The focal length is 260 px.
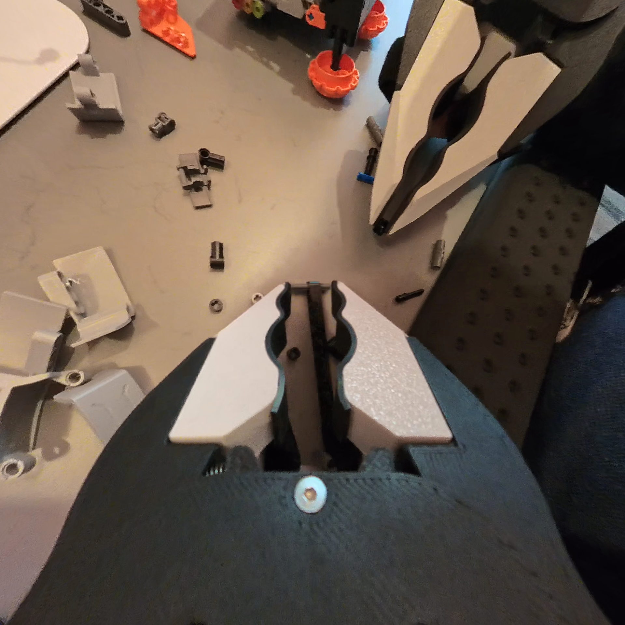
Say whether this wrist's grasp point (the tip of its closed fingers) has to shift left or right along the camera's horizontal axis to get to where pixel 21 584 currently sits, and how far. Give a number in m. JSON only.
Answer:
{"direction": "left", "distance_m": 0.126}

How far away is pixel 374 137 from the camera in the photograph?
21.4 centimetres

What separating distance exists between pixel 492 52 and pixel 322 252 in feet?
0.448

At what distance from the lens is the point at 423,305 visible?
0.630ft

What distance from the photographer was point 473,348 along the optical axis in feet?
0.571

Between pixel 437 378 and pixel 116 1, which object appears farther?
pixel 116 1

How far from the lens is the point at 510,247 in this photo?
0.661 feet

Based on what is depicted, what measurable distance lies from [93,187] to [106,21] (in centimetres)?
12.3

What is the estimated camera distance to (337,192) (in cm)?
19.8

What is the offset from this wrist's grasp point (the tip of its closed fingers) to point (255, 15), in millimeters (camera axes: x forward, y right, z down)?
(42, -42, -204)

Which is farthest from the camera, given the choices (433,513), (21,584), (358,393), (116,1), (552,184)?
(552,184)

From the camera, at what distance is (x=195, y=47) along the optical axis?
7.61 inches

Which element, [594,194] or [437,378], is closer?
[437,378]

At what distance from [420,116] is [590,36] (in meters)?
0.077

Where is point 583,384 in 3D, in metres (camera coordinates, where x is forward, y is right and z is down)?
(0.164, 0.169, 0.045)

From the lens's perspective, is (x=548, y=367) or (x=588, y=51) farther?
(x=548, y=367)

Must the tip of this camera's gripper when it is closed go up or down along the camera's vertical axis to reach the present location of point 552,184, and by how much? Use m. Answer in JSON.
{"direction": "up", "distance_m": 0.097}

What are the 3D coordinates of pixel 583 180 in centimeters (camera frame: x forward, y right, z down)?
(24.3, 25.1, -12.3)

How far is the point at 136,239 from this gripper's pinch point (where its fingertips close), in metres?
0.108

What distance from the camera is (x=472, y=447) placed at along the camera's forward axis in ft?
0.199

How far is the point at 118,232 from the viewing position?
15.4 centimetres

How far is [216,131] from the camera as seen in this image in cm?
18.4

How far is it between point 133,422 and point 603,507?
0.214 m

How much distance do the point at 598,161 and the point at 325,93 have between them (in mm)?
245

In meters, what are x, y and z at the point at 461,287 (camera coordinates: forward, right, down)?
(0.185, 0.105, -0.018)

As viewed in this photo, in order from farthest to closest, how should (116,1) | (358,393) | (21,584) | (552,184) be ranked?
(552,184)
(116,1)
(21,584)
(358,393)

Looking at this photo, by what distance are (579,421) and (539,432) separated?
0.078ft
